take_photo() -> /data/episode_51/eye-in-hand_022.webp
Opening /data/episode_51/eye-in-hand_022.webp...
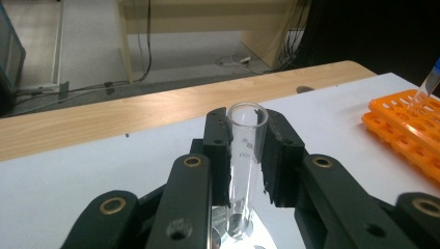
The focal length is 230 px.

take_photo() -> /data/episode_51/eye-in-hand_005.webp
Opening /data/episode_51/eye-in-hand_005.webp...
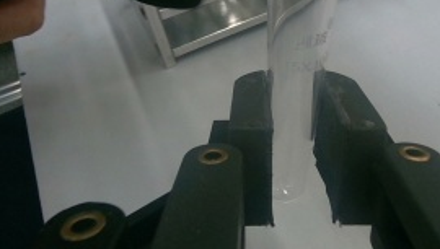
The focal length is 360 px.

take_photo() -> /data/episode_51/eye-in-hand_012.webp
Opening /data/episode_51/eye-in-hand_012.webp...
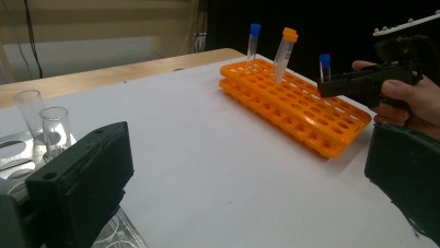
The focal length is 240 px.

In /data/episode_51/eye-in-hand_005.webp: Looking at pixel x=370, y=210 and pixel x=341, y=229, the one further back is pixel x=341, y=229.
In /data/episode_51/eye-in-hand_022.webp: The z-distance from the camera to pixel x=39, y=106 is one hundred twenty-three centimetres.
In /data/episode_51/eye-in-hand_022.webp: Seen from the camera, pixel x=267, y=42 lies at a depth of one hundred ninety-two centimetres.
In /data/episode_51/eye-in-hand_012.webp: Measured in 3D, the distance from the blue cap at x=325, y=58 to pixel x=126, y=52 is two hundred fourteen centimetres.
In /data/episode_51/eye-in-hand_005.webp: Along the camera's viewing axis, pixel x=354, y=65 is twenty-one centimetres out.
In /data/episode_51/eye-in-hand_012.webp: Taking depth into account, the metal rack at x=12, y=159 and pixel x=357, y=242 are thirty-one centimetres apart.
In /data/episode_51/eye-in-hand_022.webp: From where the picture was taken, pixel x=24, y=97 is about one hundred twenty-seven centimetres away.
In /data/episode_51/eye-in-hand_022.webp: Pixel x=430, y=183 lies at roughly twenty-nine centimetres from the camera.
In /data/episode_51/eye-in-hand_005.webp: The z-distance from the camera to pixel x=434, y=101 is nineteen centimetres.
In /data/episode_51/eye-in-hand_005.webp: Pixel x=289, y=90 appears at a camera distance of eight centimetres.
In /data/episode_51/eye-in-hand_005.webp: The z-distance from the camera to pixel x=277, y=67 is eight centimetres.
